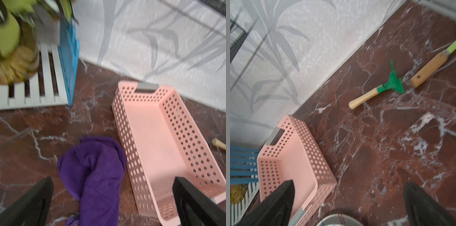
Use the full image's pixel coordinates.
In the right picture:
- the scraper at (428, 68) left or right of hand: right
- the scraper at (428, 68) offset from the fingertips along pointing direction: 22.5 centimetres
